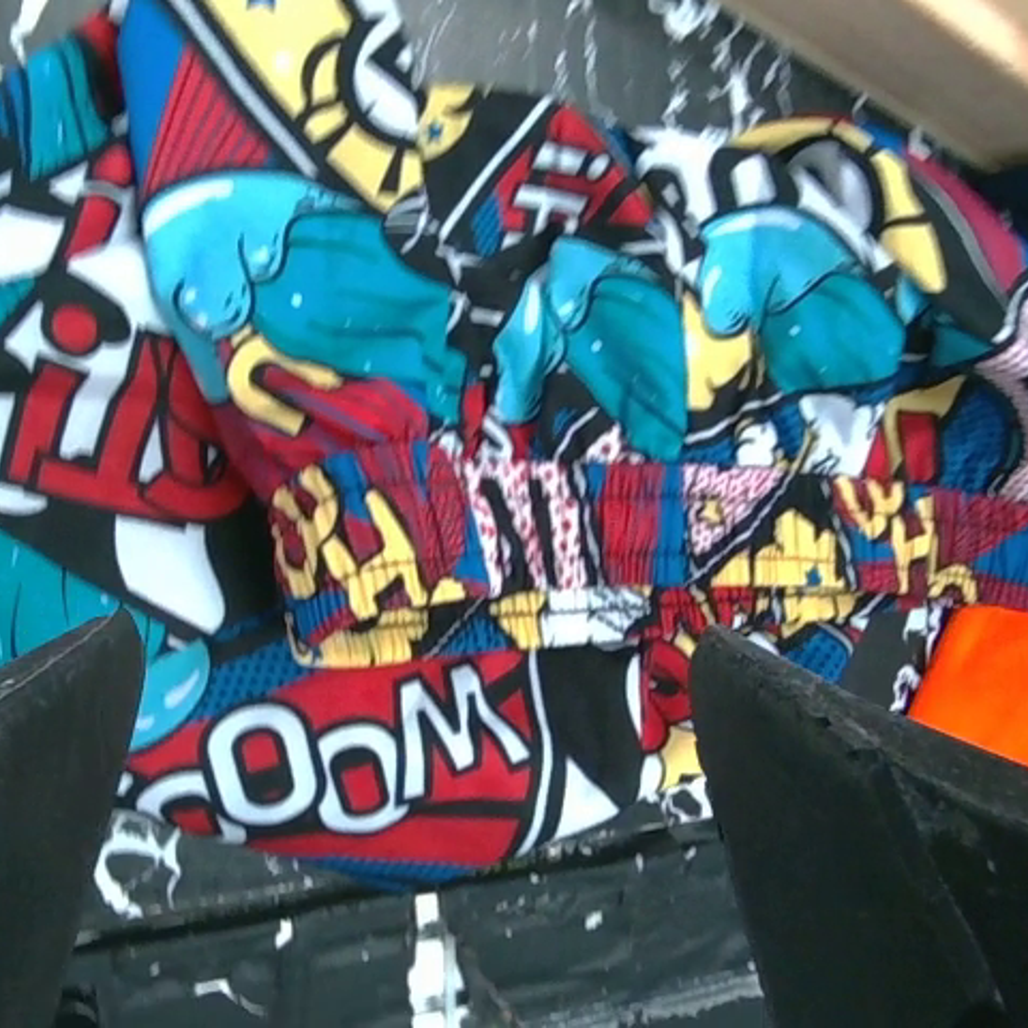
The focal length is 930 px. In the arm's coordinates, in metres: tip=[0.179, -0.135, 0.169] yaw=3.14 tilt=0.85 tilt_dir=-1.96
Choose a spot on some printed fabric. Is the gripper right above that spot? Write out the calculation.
Printed fabric: pixel (442, 386)
Spot straight below the gripper: (273, 561)
Offset right in the image: about 0.051 m
Offset up in the image: about 0.043 m
Image right, in the arm's axes = (cos(yaw), sin(yaw)) = (cos(3.14), sin(3.14)) = (-1.000, 0.002)
Image up, in the arm's axes = (-sin(yaw), cos(yaw)) = (-0.002, -1.000)
Move = offset right * image right + offset up * image up = 0.051 * (-1.000, 0.002) + 0.043 * (-0.002, -1.000) = (-0.051, -0.043) m
Goal = tip + move = (0.179, -0.135) + (-0.051, -0.043) = (0.128, -0.178) m
Length of the move = sqrt((-0.051)^2 + (-0.043)^2) = 0.067 m
Lined up (within 0.02 m)? 0.067 >= 0.02, so no
